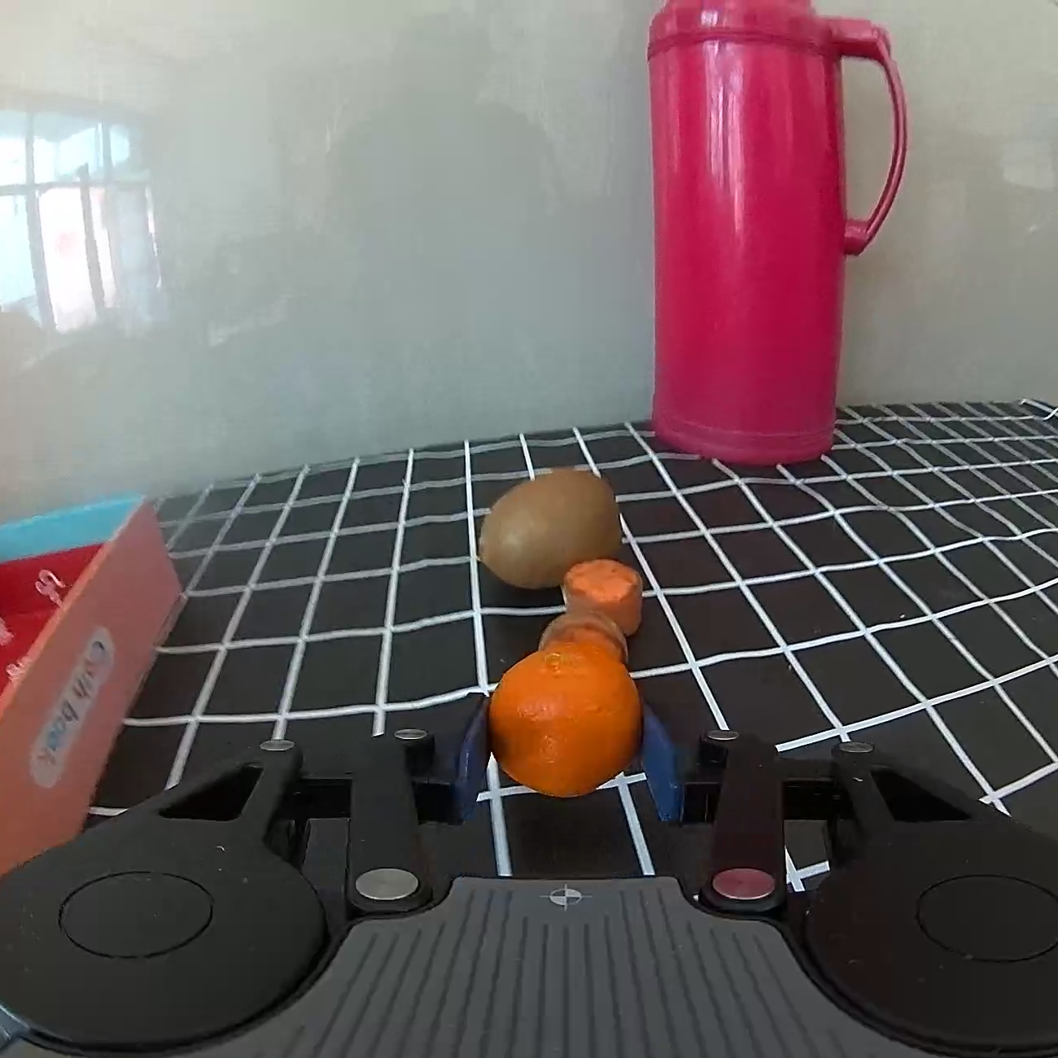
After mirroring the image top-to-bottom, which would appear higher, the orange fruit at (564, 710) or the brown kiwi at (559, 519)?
The orange fruit.
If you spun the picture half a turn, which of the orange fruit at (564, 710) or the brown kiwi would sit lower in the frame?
The brown kiwi.
